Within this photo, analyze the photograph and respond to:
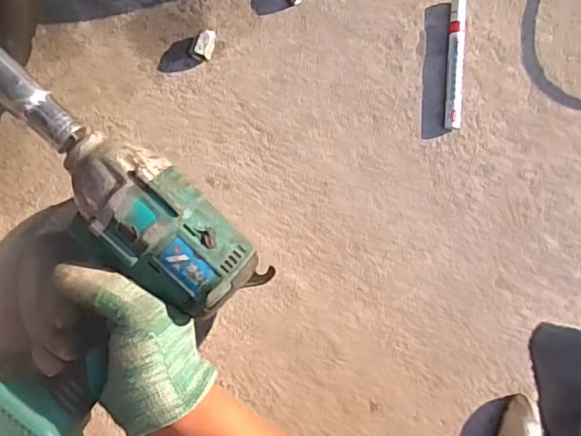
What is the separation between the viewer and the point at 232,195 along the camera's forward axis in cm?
55.4

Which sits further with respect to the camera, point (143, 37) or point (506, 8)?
point (506, 8)

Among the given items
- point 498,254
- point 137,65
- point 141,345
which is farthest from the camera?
point 498,254

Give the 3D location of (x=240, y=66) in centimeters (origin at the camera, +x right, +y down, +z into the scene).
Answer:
(-5.0, -15.3, 55.9)

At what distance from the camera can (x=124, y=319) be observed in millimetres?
312

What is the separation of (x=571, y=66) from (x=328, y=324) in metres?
0.396

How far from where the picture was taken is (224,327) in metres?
0.543

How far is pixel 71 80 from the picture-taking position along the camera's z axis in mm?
530

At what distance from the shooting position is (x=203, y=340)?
0.538m

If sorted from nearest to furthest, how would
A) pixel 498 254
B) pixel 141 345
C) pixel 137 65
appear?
pixel 141 345, pixel 137 65, pixel 498 254

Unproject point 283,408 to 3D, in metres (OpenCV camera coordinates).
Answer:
(-0.007, 0.185, 0.546)

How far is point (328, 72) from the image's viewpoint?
573mm

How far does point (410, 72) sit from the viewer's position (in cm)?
59.1

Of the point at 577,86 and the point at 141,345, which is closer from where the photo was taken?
the point at 141,345

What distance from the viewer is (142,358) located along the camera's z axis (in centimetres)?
31.4

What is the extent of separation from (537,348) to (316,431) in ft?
0.743

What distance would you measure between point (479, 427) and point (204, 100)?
434mm

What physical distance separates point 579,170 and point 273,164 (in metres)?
0.340

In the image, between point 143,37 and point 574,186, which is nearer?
point 143,37

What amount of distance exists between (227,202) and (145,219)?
0.246 metres

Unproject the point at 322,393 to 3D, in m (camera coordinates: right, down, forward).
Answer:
(0.032, 0.174, 0.559)

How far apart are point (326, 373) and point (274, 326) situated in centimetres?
7.1

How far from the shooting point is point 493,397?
0.590 metres
